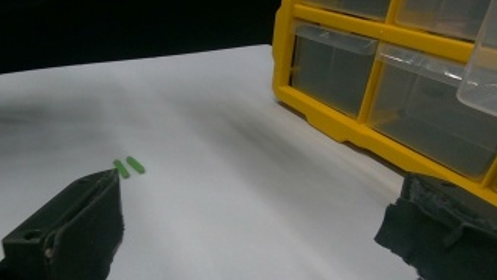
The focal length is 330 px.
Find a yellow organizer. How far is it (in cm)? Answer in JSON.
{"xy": [390, 72], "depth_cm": 29.5}
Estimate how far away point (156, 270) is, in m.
0.212
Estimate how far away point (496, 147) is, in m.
0.240
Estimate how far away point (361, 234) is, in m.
0.242
